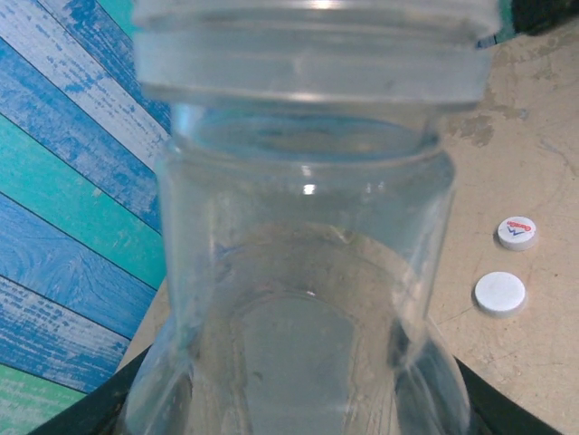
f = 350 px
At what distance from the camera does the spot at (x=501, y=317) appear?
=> 30.3cm
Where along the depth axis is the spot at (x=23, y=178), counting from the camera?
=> 51.9cm
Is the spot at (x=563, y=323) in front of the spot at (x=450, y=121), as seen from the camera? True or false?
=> True
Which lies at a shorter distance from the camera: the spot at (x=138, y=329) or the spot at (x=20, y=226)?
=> The spot at (x=20, y=226)
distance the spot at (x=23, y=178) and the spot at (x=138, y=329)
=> 29.5cm
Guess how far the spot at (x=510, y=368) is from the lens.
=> 27.7cm
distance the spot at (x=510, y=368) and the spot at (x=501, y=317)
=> 4.2cm
